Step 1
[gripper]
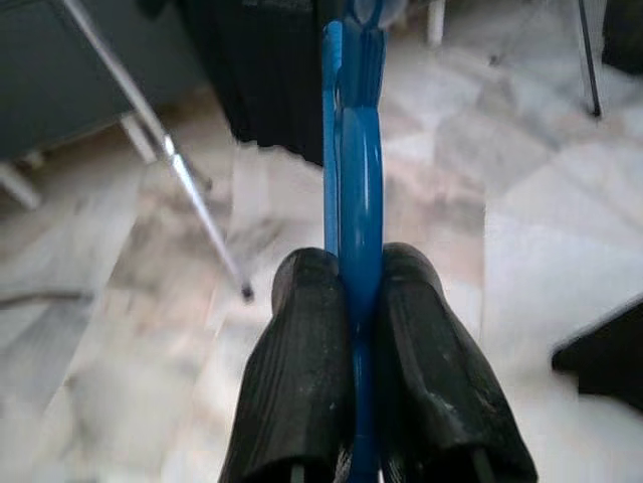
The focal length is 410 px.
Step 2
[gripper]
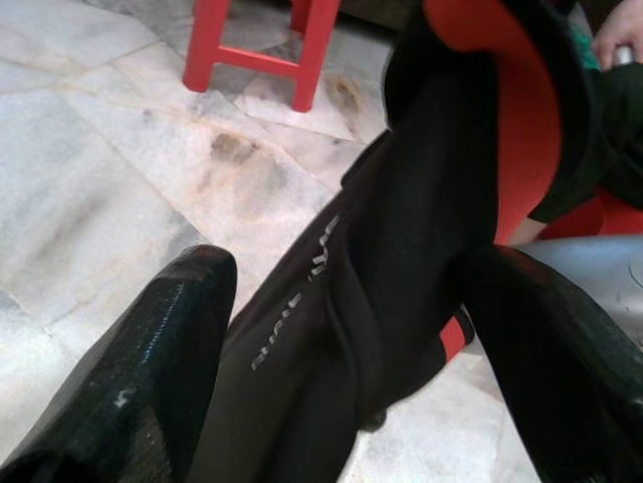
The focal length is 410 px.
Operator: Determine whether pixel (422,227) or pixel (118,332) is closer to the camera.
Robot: pixel (118,332)
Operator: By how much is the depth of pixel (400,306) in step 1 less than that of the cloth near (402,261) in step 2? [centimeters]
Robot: 2.8 centimeters
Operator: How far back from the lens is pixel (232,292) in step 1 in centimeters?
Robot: 94.4 centimeters
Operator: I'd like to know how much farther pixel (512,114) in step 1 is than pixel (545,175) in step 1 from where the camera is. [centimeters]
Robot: 16.8 centimeters
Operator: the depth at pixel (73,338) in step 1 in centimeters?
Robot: 93.5 centimeters
